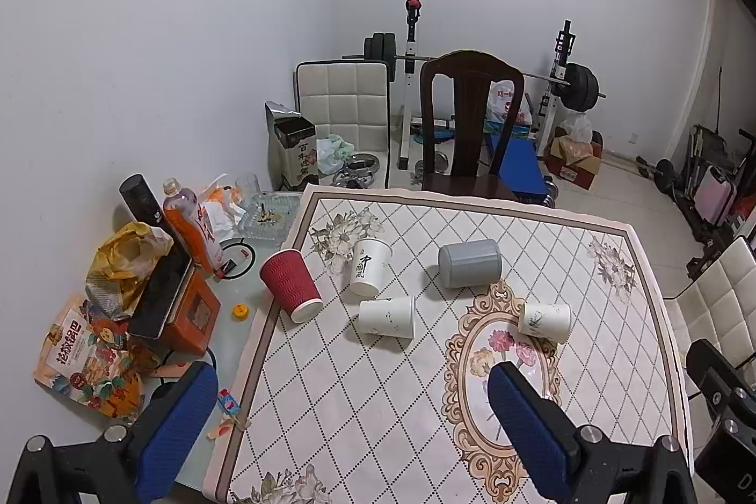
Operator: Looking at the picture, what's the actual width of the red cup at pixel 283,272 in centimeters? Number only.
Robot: 7.2
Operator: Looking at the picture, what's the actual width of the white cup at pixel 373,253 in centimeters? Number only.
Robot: 6.1
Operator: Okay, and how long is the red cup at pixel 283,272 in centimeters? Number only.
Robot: 12.9
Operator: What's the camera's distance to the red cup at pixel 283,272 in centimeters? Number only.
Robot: 55.2
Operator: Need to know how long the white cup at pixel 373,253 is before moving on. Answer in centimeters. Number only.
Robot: 10.6
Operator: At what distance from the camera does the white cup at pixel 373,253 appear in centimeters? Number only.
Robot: 58.1
